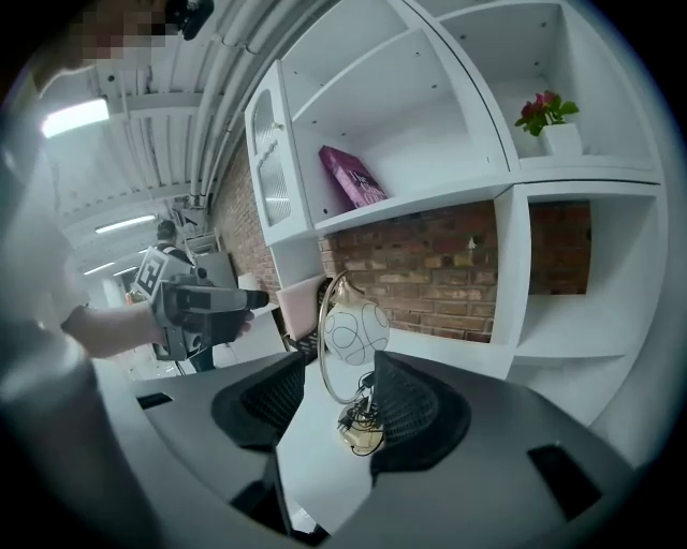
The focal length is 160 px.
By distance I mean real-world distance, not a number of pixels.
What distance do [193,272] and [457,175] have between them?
61.3 centimetres

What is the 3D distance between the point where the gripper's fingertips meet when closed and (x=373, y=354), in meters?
0.198

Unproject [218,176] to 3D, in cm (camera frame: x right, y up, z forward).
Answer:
(-184.8, 146.0, 187.5)

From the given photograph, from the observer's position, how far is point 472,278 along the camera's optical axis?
0.447 metres

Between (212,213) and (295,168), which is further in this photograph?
(212,213)

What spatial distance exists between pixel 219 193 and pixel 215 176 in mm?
319

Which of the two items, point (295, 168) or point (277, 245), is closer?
point (295, 168)

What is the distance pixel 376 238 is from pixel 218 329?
597 millimetres

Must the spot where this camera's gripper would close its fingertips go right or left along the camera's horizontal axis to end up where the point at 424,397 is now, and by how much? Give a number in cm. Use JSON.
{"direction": "right", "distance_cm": 4.2}

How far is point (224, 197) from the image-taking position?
192.3 cm

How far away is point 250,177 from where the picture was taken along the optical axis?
1.240 metres

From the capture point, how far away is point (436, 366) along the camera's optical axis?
67 mm

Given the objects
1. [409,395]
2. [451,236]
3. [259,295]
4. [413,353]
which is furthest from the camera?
[413,353]

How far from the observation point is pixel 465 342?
43.5 centimetres

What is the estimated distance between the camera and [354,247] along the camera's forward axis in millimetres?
732

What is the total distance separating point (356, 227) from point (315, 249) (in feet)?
0.729

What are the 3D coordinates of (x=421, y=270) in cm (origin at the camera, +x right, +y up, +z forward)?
(29.3, 1.0, 56.3)

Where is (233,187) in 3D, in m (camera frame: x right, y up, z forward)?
(-1.285, 1.029, 1.589)

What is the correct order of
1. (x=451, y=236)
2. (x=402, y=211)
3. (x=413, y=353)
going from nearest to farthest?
(x=402, y=211) → (x=451, y=236) → (x=413, y=353)

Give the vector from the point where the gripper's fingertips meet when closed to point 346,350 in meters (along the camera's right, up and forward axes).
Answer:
(0.015, -0.082, 0.163)

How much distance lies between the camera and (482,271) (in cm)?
42.2

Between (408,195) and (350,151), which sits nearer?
(408,195)

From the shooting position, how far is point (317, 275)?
76.9cm

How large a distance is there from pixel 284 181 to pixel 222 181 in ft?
7.908

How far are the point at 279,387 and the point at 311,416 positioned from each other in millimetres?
491

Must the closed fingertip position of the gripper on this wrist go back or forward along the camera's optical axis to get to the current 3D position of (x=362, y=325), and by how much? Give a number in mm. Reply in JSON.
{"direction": "forward", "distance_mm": 165}

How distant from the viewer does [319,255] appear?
2.565ft
